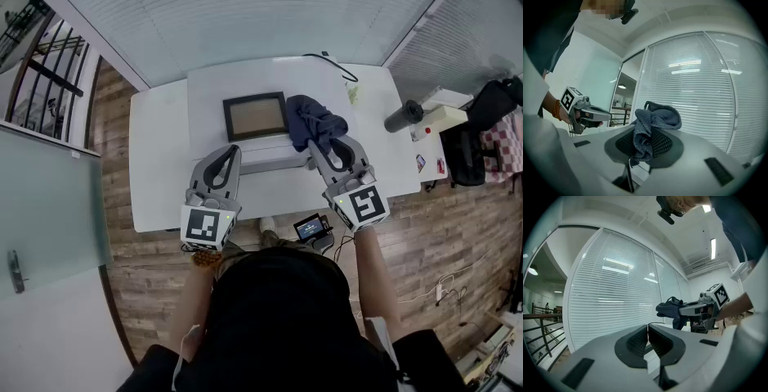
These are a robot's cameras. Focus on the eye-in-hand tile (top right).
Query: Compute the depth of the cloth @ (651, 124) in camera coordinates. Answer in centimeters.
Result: Depth: 9.2cm.
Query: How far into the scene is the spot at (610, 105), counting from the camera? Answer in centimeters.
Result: 128.3cm, roughly.
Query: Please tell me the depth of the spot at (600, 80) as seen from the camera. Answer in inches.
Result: Roughly 42.7in.
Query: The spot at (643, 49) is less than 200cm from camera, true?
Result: Yes
